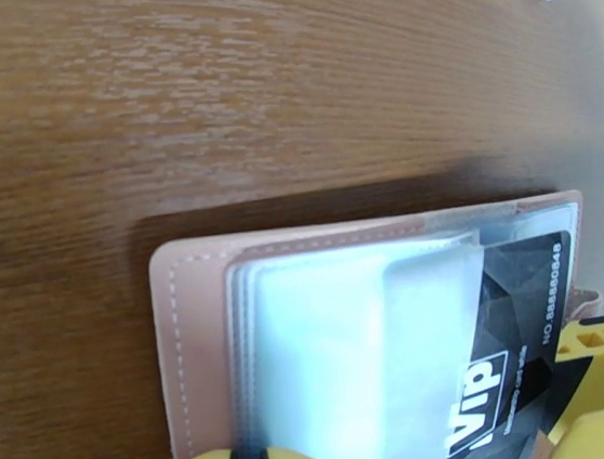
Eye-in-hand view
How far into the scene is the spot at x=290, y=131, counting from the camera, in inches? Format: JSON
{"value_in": 3.5}
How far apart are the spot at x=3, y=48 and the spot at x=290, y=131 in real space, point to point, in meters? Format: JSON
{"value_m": 0.057}
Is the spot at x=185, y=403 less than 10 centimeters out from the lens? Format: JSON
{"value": true}
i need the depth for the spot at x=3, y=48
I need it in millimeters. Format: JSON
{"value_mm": 61}
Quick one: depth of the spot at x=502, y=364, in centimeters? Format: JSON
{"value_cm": 10.1}
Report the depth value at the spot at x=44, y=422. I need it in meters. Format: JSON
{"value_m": 0.070}
